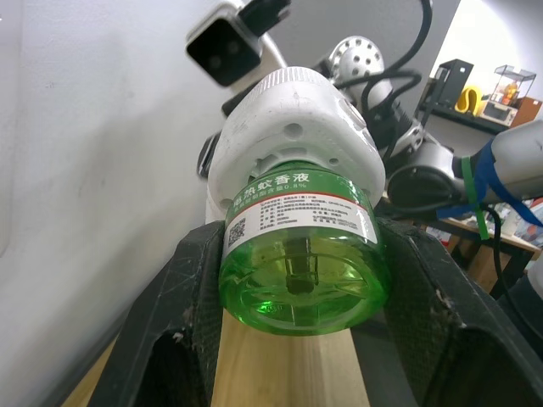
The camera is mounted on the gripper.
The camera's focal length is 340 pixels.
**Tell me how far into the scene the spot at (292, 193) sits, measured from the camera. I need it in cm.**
7.9

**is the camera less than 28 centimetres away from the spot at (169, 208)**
no

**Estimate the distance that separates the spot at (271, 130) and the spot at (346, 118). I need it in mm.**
25

